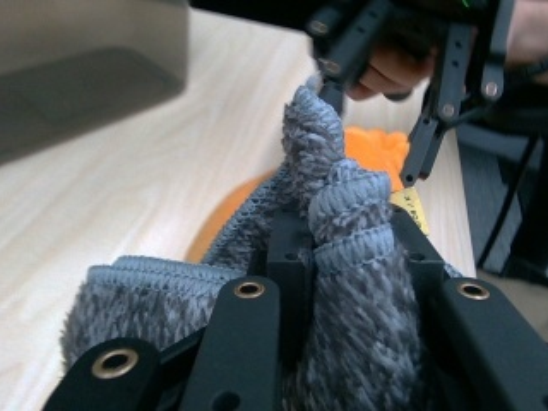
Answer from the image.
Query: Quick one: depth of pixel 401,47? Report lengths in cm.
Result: 21.3
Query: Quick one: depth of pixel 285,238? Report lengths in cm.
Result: 8.6
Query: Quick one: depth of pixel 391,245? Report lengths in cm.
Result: 7.4
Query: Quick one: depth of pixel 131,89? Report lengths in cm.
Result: 32.0
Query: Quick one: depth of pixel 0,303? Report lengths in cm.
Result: 21.0
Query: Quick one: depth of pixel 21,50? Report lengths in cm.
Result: 24.2
